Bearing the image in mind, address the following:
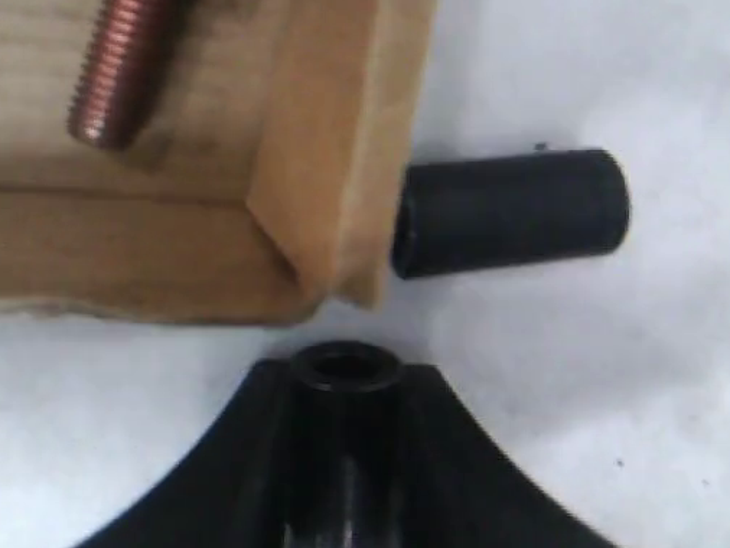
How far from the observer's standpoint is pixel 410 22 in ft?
0.221

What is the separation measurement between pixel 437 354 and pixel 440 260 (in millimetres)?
26

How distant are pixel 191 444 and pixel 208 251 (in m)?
0.048

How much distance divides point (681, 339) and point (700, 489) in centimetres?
3.6

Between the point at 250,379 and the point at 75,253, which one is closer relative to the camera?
the point at 75,253

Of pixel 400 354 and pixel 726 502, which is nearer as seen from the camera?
pixel 400 354

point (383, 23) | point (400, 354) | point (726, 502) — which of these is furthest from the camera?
point (726, 502)

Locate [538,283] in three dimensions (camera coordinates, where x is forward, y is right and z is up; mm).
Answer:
(128, 31, -2)

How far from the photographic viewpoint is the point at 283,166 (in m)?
0.094

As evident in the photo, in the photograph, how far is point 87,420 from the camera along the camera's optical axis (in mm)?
120

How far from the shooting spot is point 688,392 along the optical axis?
14.3 centimetres

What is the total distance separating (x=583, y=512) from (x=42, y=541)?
0.102 metres

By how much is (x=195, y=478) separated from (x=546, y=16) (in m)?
0.084

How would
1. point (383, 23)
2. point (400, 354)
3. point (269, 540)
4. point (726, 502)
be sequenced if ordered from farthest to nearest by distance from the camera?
point (726, 502)
point (400, 354)
point (269, 540)
point (383, 23)

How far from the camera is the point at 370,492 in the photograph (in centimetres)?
11.0

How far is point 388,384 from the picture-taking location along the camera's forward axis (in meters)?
0.107

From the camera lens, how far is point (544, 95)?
11.5 cm

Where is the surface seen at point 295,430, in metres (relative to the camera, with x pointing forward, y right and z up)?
(0.109, -0.011, -0.024)

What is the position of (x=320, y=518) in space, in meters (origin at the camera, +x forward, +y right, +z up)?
(0.112, -0.007, -0.037)

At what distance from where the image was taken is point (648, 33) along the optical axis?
11.5 cm

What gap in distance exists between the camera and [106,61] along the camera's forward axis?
90 mm

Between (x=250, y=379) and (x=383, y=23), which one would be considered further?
(x=250, y=379)

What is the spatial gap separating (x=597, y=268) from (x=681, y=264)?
0.016 m
